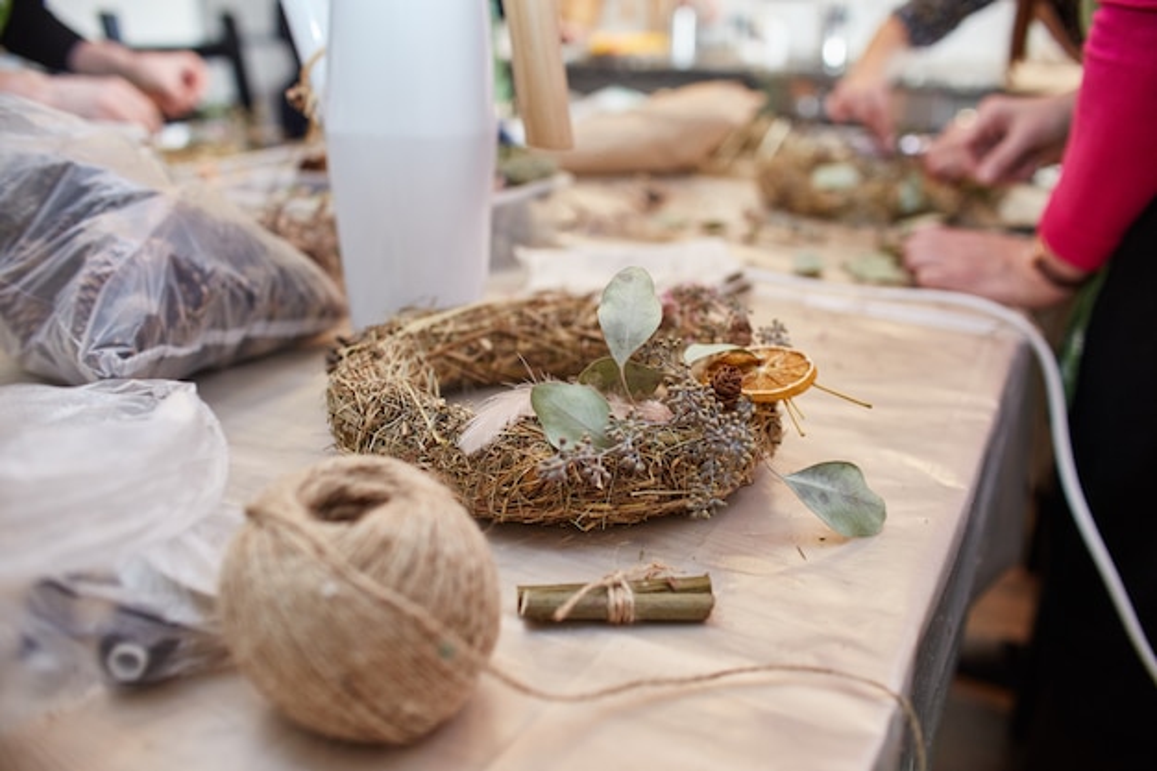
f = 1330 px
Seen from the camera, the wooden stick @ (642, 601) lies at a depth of 0.586 metres.
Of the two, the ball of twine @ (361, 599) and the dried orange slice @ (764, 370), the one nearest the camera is the ball of twine.
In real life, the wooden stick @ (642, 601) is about 0.087 metres long.
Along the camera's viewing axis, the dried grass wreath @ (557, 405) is 0.633 metres out.
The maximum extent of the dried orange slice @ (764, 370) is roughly 0.064 metres.
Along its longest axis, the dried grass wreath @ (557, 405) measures 0.225 metres.
